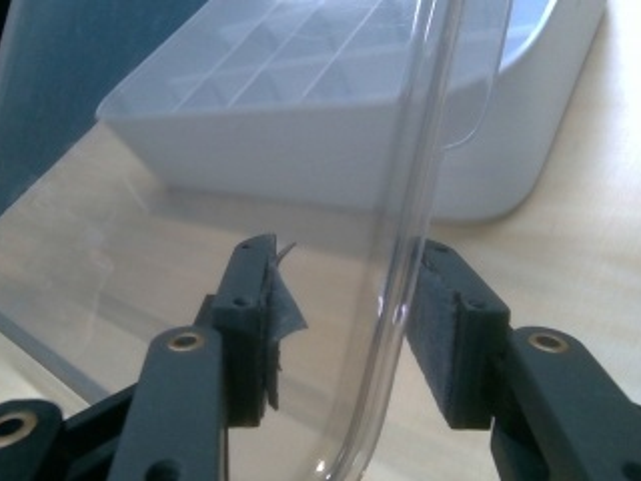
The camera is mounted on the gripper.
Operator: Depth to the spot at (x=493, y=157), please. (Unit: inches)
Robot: 7 in
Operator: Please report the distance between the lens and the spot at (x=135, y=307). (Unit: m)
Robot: 0.26 m
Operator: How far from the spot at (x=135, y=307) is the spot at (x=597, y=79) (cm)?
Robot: 30 cm
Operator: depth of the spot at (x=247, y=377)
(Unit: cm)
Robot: 7 cm
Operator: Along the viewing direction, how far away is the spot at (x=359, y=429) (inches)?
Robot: 4 in
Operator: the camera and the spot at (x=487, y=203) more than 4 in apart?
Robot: Yes
